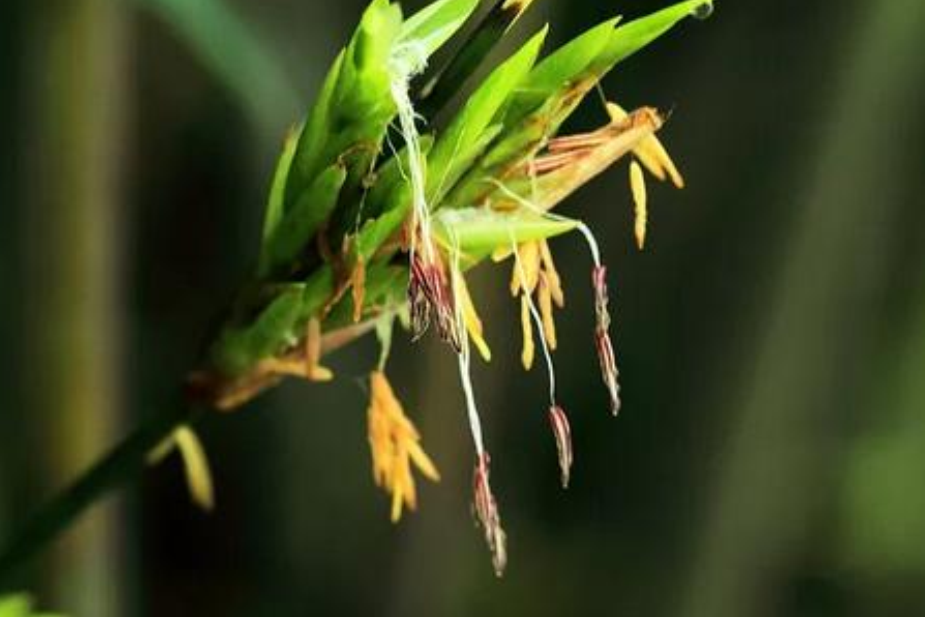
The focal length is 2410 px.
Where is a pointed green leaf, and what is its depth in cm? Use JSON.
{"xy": [479, 114], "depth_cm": 14.9}
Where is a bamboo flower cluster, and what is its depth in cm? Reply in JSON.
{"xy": [435, 212], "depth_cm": 15.3}
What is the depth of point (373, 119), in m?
0.15
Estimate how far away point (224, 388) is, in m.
0.16
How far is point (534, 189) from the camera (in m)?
0.16
